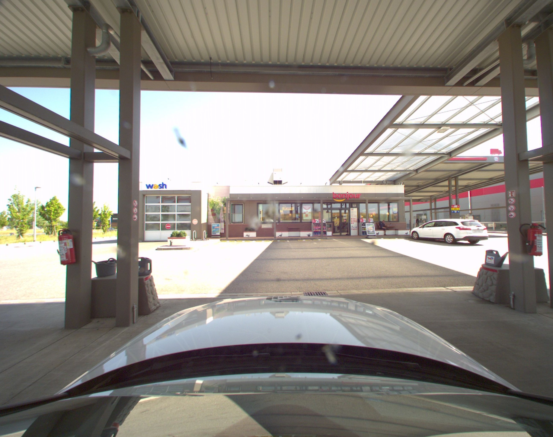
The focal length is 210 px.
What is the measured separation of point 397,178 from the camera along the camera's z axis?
58.9 ft

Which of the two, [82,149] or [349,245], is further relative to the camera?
[349,245]

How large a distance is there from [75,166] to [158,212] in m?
17.8

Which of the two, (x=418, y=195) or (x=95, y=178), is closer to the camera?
(x=95, y=178)

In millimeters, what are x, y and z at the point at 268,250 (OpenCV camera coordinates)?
(-590, 1675, 10494)

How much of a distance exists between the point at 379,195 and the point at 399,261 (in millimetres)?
12039

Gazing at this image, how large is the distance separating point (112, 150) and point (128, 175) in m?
0.45

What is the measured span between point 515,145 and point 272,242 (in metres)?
12.0

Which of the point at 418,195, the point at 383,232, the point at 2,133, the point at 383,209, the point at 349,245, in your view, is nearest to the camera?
the point at 2,133

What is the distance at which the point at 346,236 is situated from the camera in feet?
55.4

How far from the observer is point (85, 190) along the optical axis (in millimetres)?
3113

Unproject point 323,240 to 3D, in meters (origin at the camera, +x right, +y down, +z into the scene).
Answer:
(3.08, 1.65, 14.76)

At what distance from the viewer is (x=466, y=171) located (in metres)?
19.3

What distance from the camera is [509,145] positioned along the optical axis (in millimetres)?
3482

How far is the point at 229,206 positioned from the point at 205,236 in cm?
313

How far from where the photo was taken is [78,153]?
119 inches

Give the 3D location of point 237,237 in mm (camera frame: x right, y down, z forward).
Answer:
(-3388, 1616, 16461)

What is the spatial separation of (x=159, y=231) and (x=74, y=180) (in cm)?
1419

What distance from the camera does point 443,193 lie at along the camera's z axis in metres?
28.9

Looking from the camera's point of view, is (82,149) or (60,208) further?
(60,208)

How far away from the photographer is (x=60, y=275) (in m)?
6.07

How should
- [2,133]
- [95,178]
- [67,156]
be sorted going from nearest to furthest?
1. [2,133]
2. [67,156]
3. [95,178]

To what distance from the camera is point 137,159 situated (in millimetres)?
3215
